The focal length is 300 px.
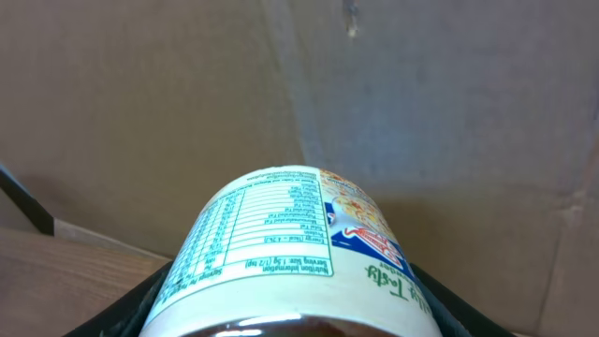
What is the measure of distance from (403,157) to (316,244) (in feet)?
0.416

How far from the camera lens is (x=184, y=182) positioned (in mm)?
288

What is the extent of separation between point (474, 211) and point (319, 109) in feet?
0.359

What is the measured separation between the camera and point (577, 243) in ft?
0.542

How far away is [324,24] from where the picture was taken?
0.495ft

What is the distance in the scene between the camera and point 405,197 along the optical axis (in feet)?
0.630

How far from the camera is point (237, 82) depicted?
0.636 feet

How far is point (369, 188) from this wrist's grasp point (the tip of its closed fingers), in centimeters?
11.7

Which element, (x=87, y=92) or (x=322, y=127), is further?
(x=87, y=92)

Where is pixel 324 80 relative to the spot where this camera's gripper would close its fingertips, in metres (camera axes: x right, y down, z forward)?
(0.015, -0.083, 0.073)

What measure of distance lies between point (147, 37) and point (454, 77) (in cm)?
19.2

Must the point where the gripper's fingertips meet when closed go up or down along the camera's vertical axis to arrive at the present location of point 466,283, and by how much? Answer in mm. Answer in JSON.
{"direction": "down", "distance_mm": 47}

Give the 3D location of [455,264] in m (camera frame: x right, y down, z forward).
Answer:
(0.109, 0.067, 0.208)

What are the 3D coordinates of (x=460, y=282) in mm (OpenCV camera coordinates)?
(117, 82, 215)

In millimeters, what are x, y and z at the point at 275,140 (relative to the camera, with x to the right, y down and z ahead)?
(-14, -18, 208)

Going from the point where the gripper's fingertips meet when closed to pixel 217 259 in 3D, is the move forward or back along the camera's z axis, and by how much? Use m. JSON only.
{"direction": "back", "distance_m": 0.028}

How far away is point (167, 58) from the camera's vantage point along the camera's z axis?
208mm

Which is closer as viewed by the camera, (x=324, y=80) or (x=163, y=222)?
(x=324, y=80)

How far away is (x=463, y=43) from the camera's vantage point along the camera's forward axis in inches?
5.20

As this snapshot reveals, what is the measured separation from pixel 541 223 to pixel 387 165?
0.292 feet

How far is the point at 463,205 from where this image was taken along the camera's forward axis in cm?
17.9

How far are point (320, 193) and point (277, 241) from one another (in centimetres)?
2.2

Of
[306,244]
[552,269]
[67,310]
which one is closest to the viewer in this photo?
[306,244]

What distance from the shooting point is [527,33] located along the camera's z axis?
121 millimetres

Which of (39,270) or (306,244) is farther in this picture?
(39,270)

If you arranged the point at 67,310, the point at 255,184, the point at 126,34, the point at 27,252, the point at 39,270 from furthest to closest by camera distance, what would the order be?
the point at 27,252 → the point at 39,270 → the point at 67,310 → the point at 126,34 → the point at 255,184
